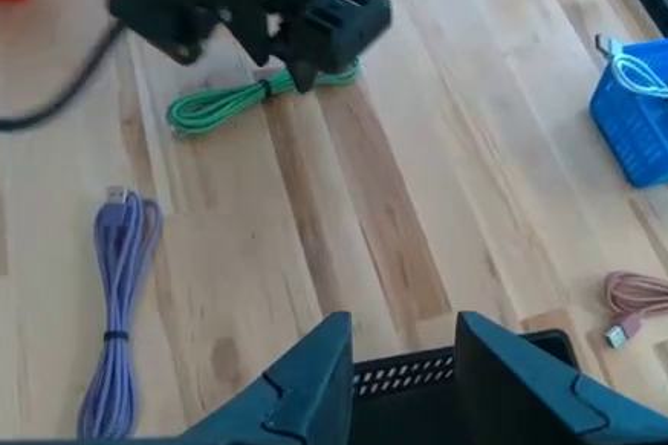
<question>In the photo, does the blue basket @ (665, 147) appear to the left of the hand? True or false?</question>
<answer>false</answer>
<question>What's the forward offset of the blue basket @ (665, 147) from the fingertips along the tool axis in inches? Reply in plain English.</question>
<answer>10.7 in or so.</answer>
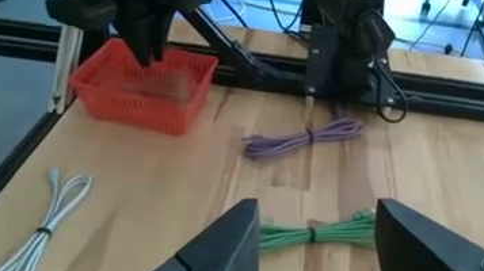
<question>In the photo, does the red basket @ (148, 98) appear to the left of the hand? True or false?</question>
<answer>true</answer>
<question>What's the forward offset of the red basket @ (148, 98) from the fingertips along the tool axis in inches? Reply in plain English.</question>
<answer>15.7 in or so.</answer>
